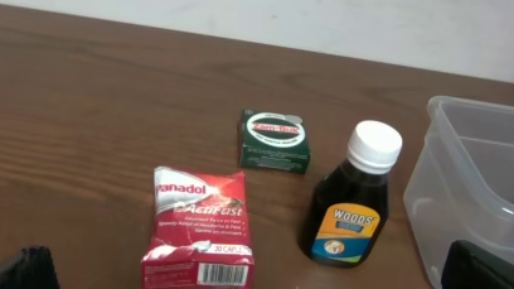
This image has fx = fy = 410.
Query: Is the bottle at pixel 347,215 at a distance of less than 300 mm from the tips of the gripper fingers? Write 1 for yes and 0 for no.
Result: 1
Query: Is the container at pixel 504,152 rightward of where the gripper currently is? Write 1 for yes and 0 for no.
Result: 1
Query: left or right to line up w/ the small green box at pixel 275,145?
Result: Right
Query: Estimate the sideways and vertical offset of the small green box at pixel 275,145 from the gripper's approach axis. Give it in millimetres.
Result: 31 mm right, 111 mm down
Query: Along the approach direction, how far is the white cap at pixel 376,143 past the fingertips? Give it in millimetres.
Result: About 138 mm
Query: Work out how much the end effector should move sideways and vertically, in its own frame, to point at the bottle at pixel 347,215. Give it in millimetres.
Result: 70 mm right, 101 mm down
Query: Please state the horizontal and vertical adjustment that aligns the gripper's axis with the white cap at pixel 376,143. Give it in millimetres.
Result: 80 mm right, 46 mm down
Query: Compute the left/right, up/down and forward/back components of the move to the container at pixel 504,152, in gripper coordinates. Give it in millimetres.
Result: 225 mm right, 105 mm down, 228 mm forward
